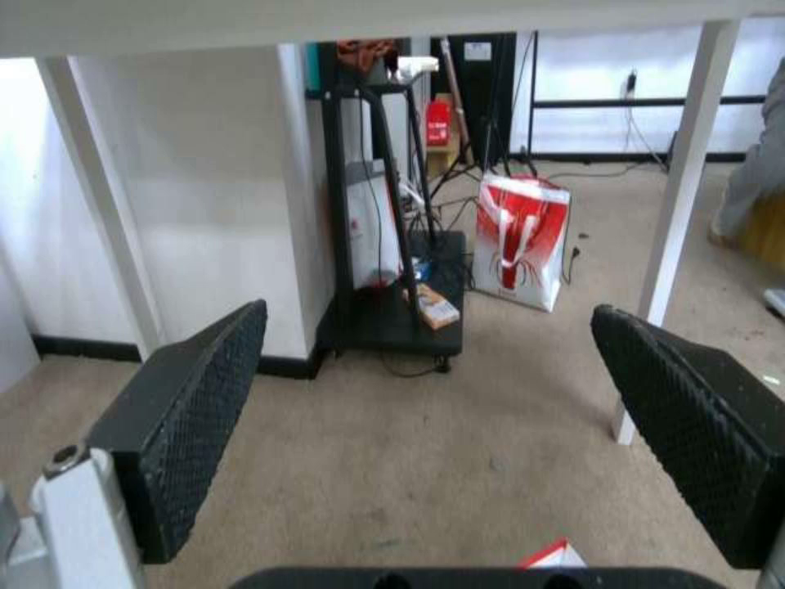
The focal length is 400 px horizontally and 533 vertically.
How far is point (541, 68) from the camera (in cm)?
251.5
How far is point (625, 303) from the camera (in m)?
1.30
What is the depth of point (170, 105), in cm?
87.1
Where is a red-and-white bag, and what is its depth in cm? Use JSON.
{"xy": [522, 209], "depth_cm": 122.3}
